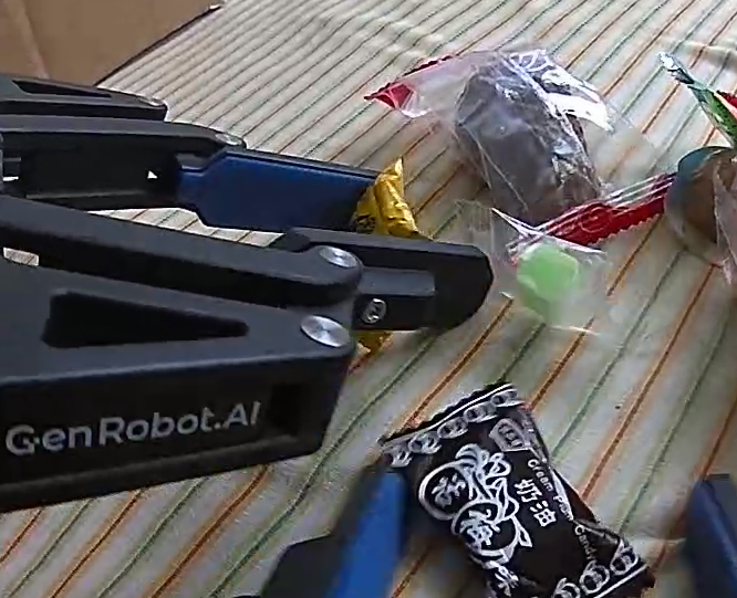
I'd like the distance from the camera to the point at (696,145). (in centimetres)
18.1 cm
How much further from the lens than the point at (101,263) is the point at (179,136), in centimetres?
5.5 cm
Which is closer to the camera if you compare the point at (599,209) and the point at (541,432)?
the point at (541,432)
How far back from the lens is the point at (545,345), in centimetres?
14.5 cm
What's the depth to the point at (671,186), in centimetres?
16.2 cm
Calculate the distance from the point at (696,145) to the point at (599,209). (in centimetres)
5.0 cm
